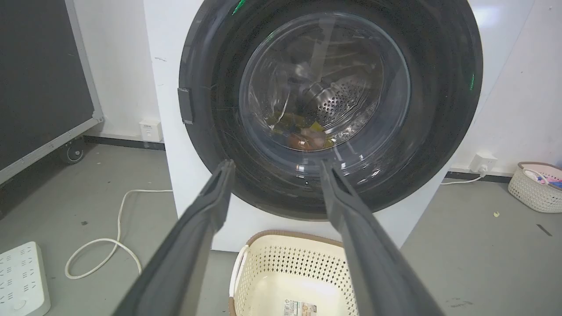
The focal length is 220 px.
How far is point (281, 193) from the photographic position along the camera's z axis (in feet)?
1.499

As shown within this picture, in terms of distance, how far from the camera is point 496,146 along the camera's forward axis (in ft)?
3.350

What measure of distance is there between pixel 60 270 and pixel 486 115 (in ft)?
5.501

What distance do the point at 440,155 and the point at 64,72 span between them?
1.240 m

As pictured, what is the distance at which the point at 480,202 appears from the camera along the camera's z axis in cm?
95.3

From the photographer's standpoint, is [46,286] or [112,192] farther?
[112,192]

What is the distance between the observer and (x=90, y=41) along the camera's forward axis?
2.803ft

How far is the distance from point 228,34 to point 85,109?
982 mm

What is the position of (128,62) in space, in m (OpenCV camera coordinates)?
(-0.637, -0.385, 0.896)

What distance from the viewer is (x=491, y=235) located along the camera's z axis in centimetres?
79.3

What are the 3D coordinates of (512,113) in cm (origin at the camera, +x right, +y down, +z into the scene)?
(108.3, -18.4, 92.9)

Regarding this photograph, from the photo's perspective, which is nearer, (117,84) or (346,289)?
(346,289)

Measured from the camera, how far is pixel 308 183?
0.458 meters

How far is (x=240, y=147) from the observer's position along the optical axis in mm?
430

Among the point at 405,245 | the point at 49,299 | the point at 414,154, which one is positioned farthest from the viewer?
the point at 405,245

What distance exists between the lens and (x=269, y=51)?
0.371 meters

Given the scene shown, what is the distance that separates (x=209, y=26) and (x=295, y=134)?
25.4cm

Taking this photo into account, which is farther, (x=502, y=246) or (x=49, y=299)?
(x=502, y=246)

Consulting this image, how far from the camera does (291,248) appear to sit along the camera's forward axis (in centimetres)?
56.8

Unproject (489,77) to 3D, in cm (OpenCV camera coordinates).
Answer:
(37.0, -13.3, 35.5)

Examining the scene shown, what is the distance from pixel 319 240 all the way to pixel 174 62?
20.13 inches

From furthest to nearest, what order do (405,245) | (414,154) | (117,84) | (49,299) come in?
(117,84)
(405,245)
(49,299)
(414,154)

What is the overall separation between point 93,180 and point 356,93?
1060mm
